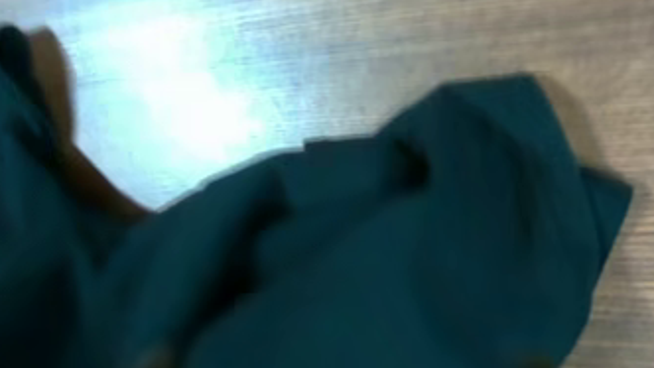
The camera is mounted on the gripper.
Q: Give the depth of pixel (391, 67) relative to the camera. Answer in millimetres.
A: 266 millimetres
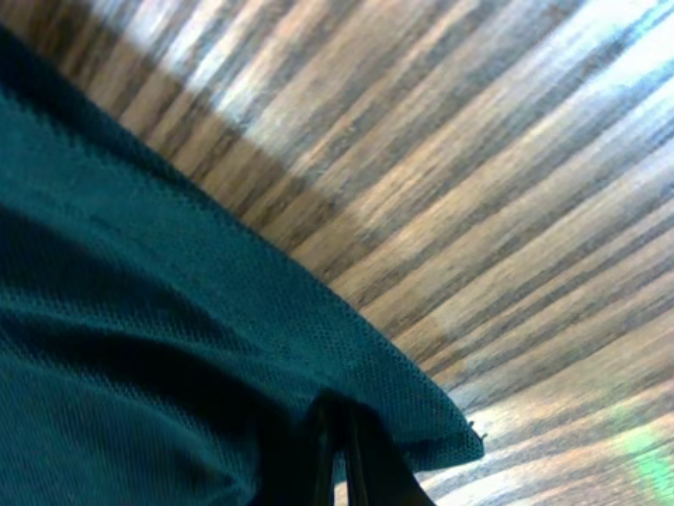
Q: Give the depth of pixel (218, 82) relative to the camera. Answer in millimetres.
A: 60 millimetres
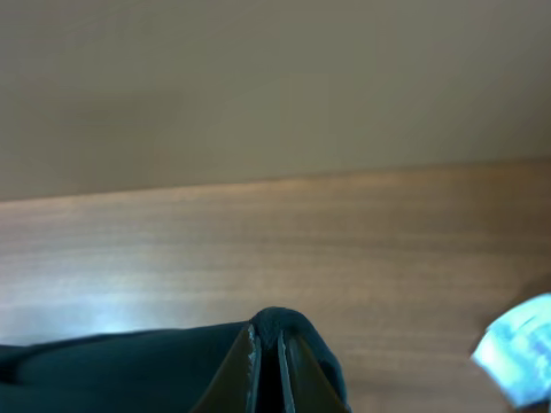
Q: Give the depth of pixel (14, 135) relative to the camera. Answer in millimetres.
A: 467 millimetres
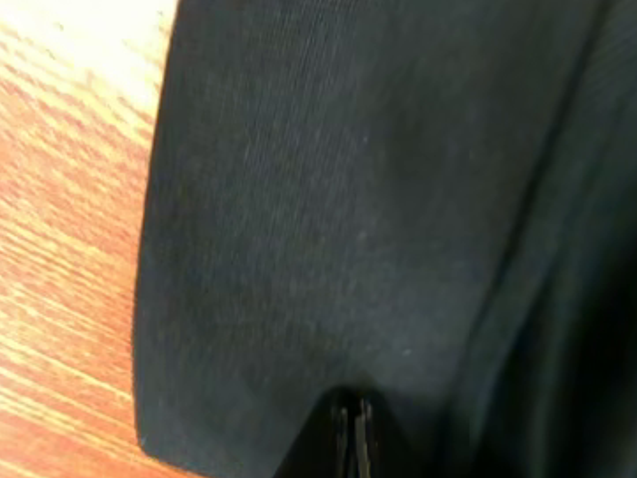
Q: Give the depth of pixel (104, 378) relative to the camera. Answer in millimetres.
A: 131 millimetres
